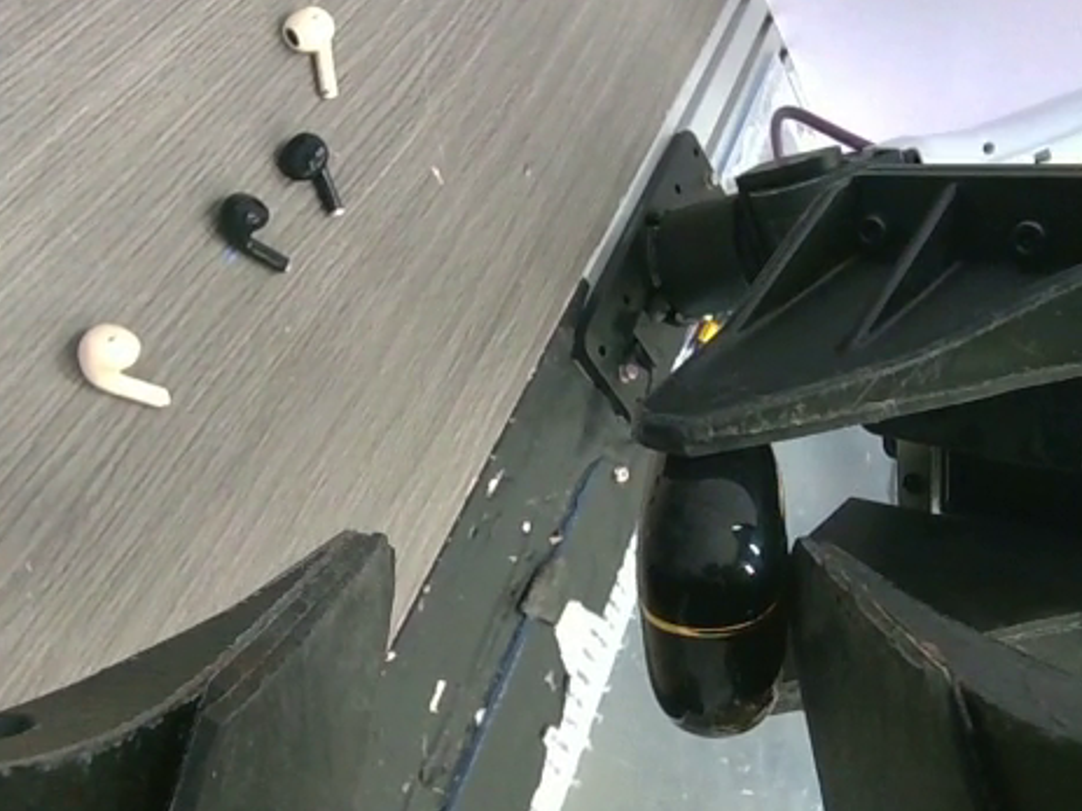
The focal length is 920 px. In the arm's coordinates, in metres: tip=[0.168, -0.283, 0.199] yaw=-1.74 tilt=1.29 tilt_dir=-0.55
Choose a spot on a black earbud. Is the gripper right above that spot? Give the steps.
Black earbud: pixel (244, 211)
Spot straight below the gripper: (586, 549)
Offset right in the picture ~ 0.035 m (measured in the arm's xy plane; from this camera angle, the point appears left of the landing spot)
Offset up in the picture ~ 0.127 m
Picture right, in the arm's axes = (cos(yaw), sin(yaw)) = (cos(-1.74), sin(-1.74)) = (-0.168, -0.986)
Picture up, in the arm's axes = (-sin(yaw), cos(yaw)) = (0.986, -0.168)
Move = offset right * picture right + offset up * picture up = 0.035 * (-0.168, -0.986) + 0.127 * (0.986, -0.168) = (0.119, -0.056) m
Goal = tip + move = (0.168, -0.283) + (0.119, -0.056) = (0.287, -0.339) m
Distance to move = sqrt(0.119**2 + (-0.056)**2) = 0.132 m
Lined up (within 0.02 m)? 0.132 >= 0.02, so no
